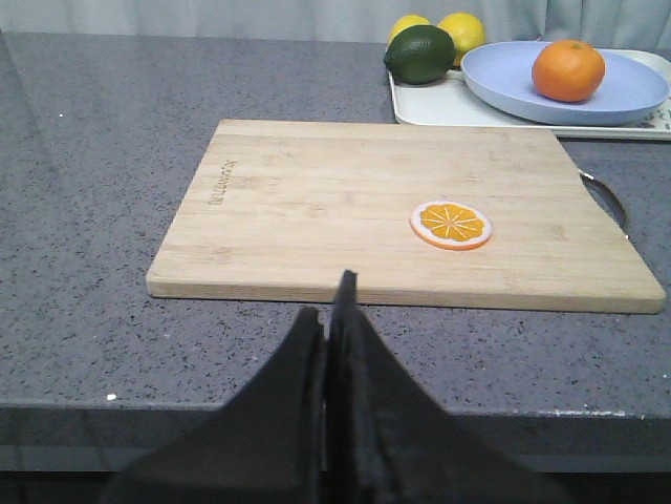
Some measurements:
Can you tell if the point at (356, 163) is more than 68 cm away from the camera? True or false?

False.

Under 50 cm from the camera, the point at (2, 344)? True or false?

True.

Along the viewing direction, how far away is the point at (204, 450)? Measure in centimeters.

Looks like 6.3 cm.

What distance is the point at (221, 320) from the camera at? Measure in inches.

Approximately 12.6 in.

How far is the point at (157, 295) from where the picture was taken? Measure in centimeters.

Depth: 33.3 cm.

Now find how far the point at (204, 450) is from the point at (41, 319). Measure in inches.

Roughly 12.1 in.

